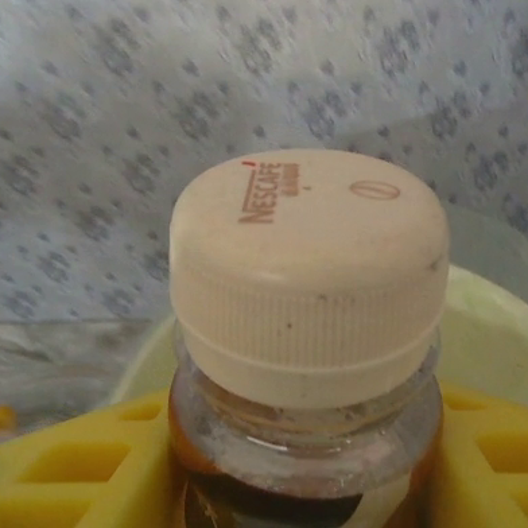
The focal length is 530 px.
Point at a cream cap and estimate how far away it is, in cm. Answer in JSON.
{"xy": [309, 253], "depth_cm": 5.6}
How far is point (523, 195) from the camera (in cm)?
55.8
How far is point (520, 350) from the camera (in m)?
0.324
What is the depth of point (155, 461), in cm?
6.5
